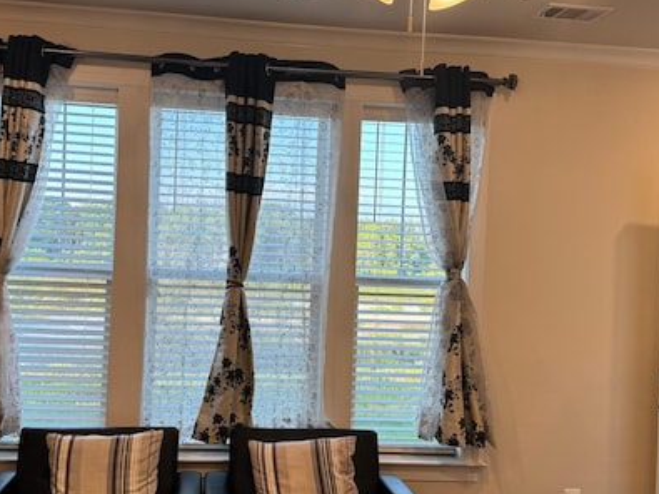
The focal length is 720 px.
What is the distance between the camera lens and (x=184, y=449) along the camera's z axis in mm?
3256

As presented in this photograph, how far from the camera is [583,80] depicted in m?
3.59

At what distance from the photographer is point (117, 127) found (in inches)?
127

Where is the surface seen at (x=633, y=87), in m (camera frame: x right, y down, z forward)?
(1.49, -0.78, 3.63)

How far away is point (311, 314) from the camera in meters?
3.37

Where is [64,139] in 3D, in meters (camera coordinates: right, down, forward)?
(-1.21, -0.49, 3.21)

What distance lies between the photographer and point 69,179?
10.5ft

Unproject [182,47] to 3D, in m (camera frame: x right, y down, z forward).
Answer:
(-0.68, -0.92, 3.28)

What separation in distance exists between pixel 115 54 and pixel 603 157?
2.38 meters

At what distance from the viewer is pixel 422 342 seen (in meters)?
3.49

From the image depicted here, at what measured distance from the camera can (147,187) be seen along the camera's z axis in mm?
3246

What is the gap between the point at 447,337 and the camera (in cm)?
333

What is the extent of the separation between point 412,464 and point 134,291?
1.53m

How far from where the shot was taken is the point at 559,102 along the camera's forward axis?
357 centimetres

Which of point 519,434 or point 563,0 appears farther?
point 519,434

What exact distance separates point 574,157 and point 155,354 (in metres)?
2.22

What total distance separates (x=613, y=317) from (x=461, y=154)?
44.8 inches

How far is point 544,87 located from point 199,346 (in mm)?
2071

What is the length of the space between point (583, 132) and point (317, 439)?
6.44 feet
